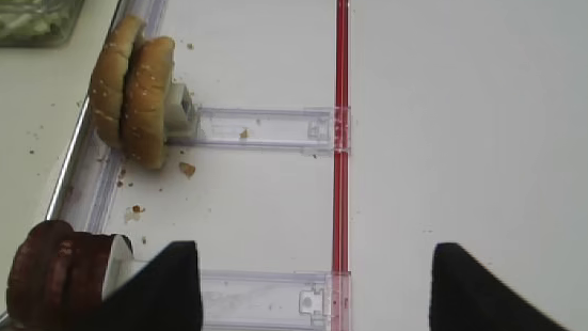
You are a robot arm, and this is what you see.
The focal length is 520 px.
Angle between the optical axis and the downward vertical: 30 degrees
